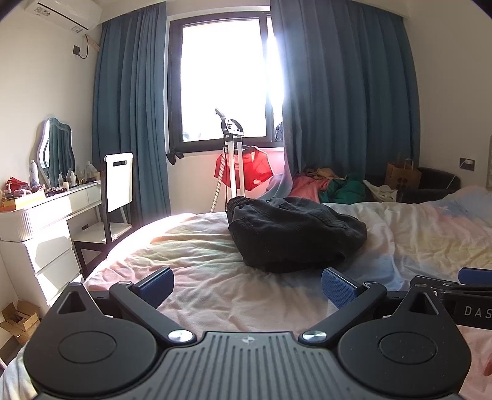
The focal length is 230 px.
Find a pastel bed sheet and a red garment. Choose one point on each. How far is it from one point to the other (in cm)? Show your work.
Pastel bed sheet: pixel (438, 238), depth ≈ 54.2 cm
Red garment: pixel (304, 186), depth ≈ 160.3 cm
Gap across the image ≈ 33.9 cm
Depth gap = 160.3 − 54.2 = 106.1 cm
Distance = √(gap across the image² + depth gap²) = √(33.9² + 106.1²) = 111.4 cm
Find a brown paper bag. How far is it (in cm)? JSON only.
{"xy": [403, 175], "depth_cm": 156.5}
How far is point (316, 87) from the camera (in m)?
1.638
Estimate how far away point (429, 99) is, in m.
1.346
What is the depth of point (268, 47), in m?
1.743
